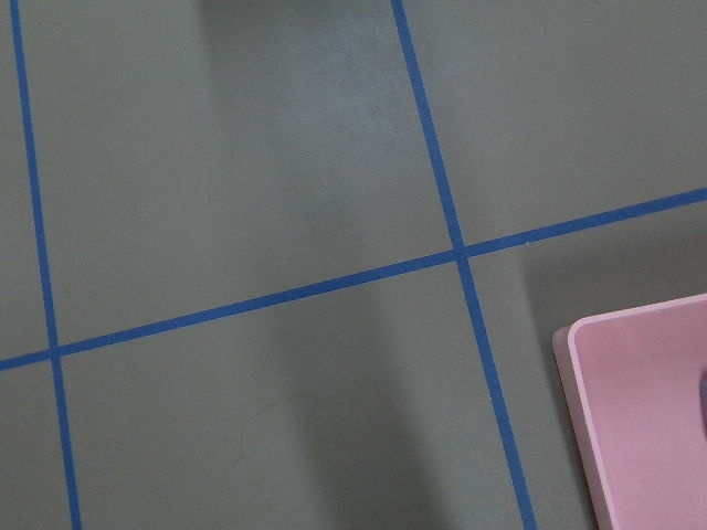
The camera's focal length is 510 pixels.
Query: Give me the depth of the point at column 74, row 490.
a) 19.1 inches
b) 40.3 inches
c) 27.7 inches
Result: a) 19.1 inches
Query: Distance between the point at column 292, row 434 and the point at column 636, row 359 please
a) 11.7 inches
b) 17.9 inches
Result: a) 11.7 inches
Query: The point at column 228, row 229 — depth?
a) 19.2 inches
b) 13.1 inches
Result: a) 19.2 inches
Query: Taking 38 inches as the threshold, is the point at column 636, row 359 beyond it from the camera?
a) No
b) Yes
Result: a) No
Query: Let me know the depth of the point at column 292, row 434.
a) 26.2 inches
b) 38.4 inches
c) 17.9 inches
d) 56.1 inches
Result: c) 17.9 inches
Query: distance from camera to the point at column 293, row 335?
a) 18.3 inches
b) 10.2 inches
Result: a) 18.3 inches
Query: What's the distance from my viewpoint to the point at column 148, row 446?
a) 18.8 inches
b) 9.5 inches
Result: a) 18.8 inches
Query: How far does the point at column 315, row 66 lie from the point of view of this shot?
a) 19.4 inches
b) 11.1 inches
c) 34.0 inches
d) 6.3 inches
Result: a) 19.4 inches
